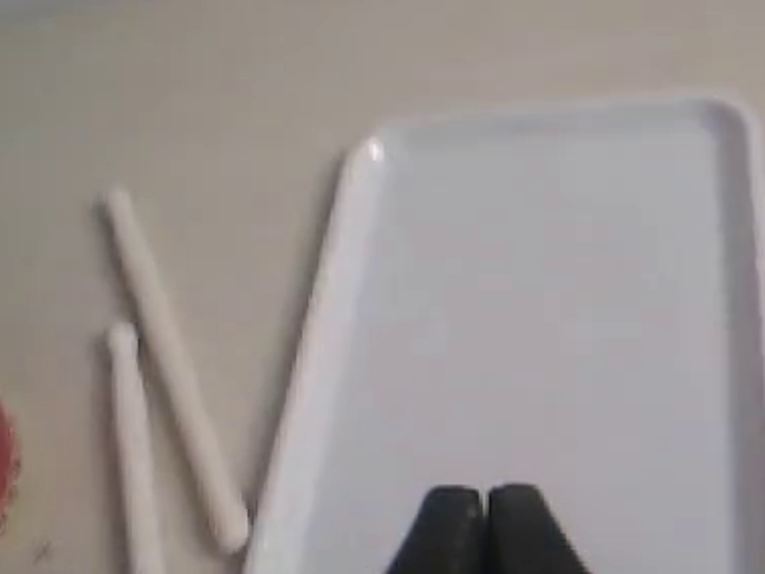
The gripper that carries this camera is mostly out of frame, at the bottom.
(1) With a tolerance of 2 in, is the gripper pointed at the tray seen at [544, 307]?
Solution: no
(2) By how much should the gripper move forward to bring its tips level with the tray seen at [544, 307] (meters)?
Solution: ~0.298 m
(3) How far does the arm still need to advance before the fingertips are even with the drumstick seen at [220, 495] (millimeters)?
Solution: ~262 mm
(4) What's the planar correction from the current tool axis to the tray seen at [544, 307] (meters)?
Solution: 0.032 m right / 0.086 m down
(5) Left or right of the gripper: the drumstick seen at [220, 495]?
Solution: left
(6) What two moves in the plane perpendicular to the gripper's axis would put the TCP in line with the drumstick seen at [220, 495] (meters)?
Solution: 0.105 m left / 0.156 m down
